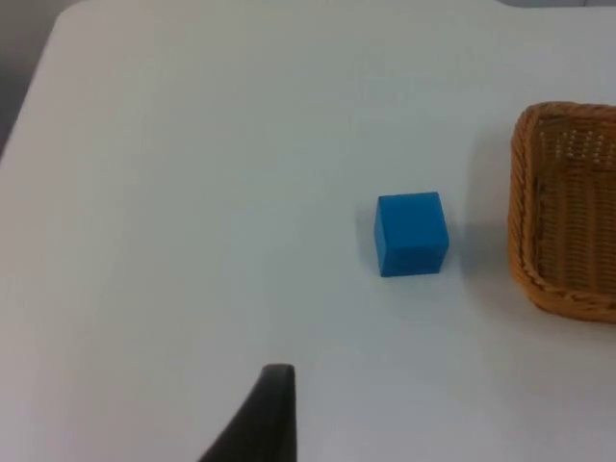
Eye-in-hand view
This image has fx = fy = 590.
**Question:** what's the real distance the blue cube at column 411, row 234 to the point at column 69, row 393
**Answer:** 279 millimeters

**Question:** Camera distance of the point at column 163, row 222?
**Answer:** 519 millimeters

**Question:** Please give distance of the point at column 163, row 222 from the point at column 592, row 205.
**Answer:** 369 millimeters

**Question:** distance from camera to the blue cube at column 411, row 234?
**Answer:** 449 millimeters

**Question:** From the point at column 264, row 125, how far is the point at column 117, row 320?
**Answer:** 234 millimeters

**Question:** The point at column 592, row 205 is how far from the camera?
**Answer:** 505 millimeters

